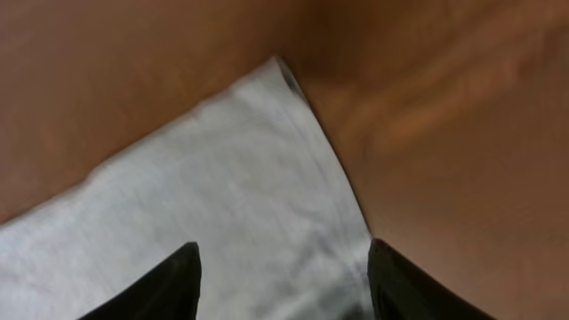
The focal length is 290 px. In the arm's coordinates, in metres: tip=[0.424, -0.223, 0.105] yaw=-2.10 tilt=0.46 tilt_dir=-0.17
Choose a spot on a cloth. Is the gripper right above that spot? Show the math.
Cloth: at (229, 183)
Spot straight below the gripper: (309, 207)
Error right in the picture ≈ -0.060 m
Error up in the picture ≈ 0.016 m
Picture right, in the arm's axes = (cos(yaw), sin(yaw)) = (cos(-2.10), sin(-2.10)) = (-0.505, -0.863)
Picture up, in the arm's axes = (-sin(yaw), cos(yaw)) = (0.863, -0.505)
Move = error right × picture right + error up × picture up = -0.060 × (-0.505, -0.863) + 0.016 × (0.863, -0.505) = (0.044, 0.044) m
New position = tip + move = (0.424, -0.223) + (0.044, 0.044) = (0.468, -0.179) m
Length of the move = √(0.044² + 0.044²) = 0.062 m
Lined up (within 0.02 m)? 0.062 ≥ 0.02, so no
